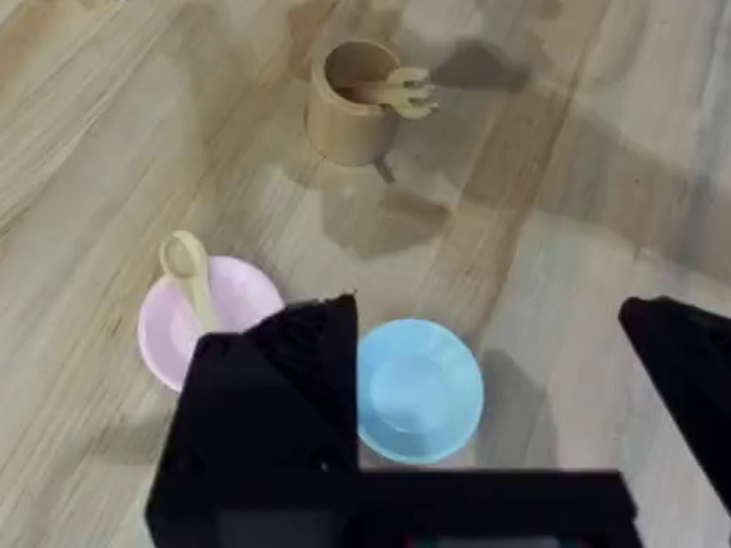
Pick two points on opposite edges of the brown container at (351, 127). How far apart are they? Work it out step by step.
Physical size ~ 7.3 cm
Edge pixels: (351, 164), (354, 40)
Size in the image = sqrt((354 - 351)**2 + (164 - 40)**2) = 124 px
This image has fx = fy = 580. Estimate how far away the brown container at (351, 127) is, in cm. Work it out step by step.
Distance from the camera = focal length * physical size / size in the image = 580 * 7.3 / 124 = 34.1 cm
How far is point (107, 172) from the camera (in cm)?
35.2
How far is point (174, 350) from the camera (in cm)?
31.4
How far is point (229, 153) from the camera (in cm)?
36.7
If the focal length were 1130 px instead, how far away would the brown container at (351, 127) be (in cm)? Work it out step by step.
Distance from the camera = focal length * physical size / size in the image = 1130 * 7.3 / 124 = 66.5 cm
